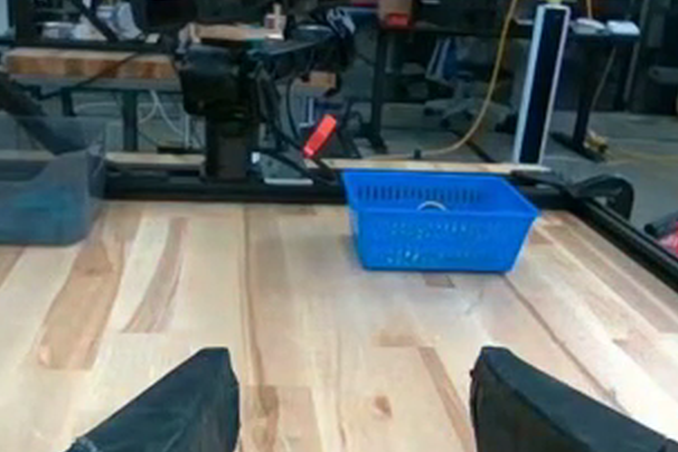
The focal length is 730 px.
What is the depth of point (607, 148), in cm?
446.2
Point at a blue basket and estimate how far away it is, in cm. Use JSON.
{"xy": [437, 222], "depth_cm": 58.1}
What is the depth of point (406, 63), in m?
3.95
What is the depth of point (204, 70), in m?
0.69
